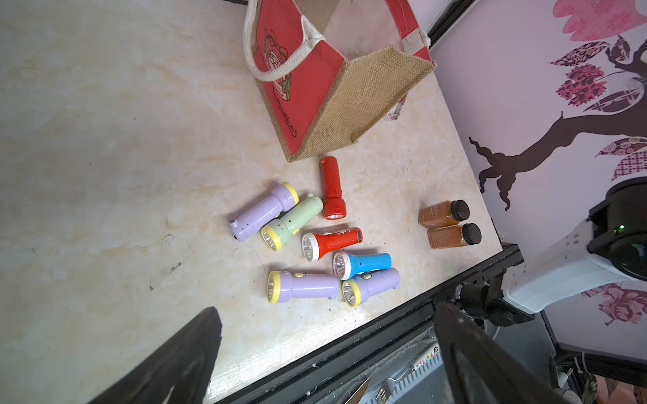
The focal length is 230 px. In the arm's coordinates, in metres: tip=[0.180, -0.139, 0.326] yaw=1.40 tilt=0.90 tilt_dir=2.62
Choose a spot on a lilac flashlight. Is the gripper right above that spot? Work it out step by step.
Lilac flashlight: at (369, 283)
Going straight down, the gripper lands at: (249, 294)
Error right in the image ≈ 0.210 m
Error up in the image ≈ 0.013 m
Image right, in the arm's axes = (cos(yaw), sin(yaw)) = (cos(1.40), sin(1.40)) = (0.170, 0.985)
Image up, in the arm's axes = (-sin(yaw), cos(yaw)) = (-0.985, 0.170)
Move = error right × image right + error up × image up = 0.210 × (0.170, 0.985) + 0.013 × (-0.985, 0.170) = (0.023, 0.209) m
Target = tip + move = (0.180, -0.139) + (0.023, 0.209) = (0.203, 0.070) m
Length of the move = √(0.023² + 0.209²) = 0.210 m
Lined up (within 0.02 m)? 0.210 ≥ 0.02, so no
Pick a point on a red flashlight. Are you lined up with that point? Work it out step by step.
Red flashlight: at (333, 202)
Going straight down, the gripper lands at: (249, 294)
Error right in the image ≈ 0.135 m
Error up in the image ≈ 0.151 m
Image right, in the arm's axes = (cos(yaw), sin(yaw)) = (cos(1.40), sin(1.40)) = (0.170, 0.985)
Image up, in the arm's axes = (-sin(yaw), cos(yaw)) = (-0.985, 0.170)
Move = error right × image right + error up × image up = 0.135 × (0.170, 0.985) + 0.151 × (-0.985, 0.170) = (-0.126, 0.159) m
Target = tip + move = (0.180, -0.139) + (-0.126, 0.159) = (0.054, 0.020) m
Length of the move = √((-0.126)² + 0.159²) = 0.203 m
Lined up (within 0.02 m)? 0.203 ≥ 0.02, so no
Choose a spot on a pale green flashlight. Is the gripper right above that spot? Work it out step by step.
Pale green flashlight: at (277, 232)
Going straight down, the gripper lands at: (249, 294)
Error right in the image ≈ 0.029 m
Error up in the image ≈ 0.089 m
Image right, in the arm's axes = (cos(yaw), sin(yaw)) = (cos(1.40), sin(1.40)) = (0.170, 0.985)
Image up, in the arm's axes = (-sin(yaw), cos(yaw)) = (-0.985, 0.170)
Move = error right × image right + error up × image up = 0.029 × (0.170, 0.985) + 0.089 × (-0.985, 0.170) = (-0.083, 0.044) m
Target = tip + move = (0.180, -0.139) + (-0.083, 0.044) = (0.097, -0.095) m
Length of the move = √((-0.083)² + 0.044²) = 0.094 m
Lined up (within 0.02 m)? 0.094 ≥ 0.02, so no
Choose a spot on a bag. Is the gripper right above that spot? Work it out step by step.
Bag: at (329, 90)
Going straight down, the gripper lands at: (249, 294)
Error right in the image ≈ 0.057 m
Error up in the image ≈ 0.242 m
Image right, in the arm's axes = (cos(yaw), sin(yaw)) = (cos(1.40), sin(1.40)) = (0.170, 0.985)
Image up, in the arm's axes = (-sin(yaw), cos(yaw)) = (-0.985, 0.170)
Move = error right × image right + error up × image up = 0.057 × (0.170, 0.985) + 0.242 × (-0.985, 0.170) = (-0.229, 0.097) m
Target = tip + move = (0.180, -0.139) + (-0.229, 0.097) = (-0.049, -0.042) m
Length of the move = √((-0.229)² + 0.097²) = 0.249 m
Lined up (within 0.02 m)? 0.249 ≥ 0.02, so no
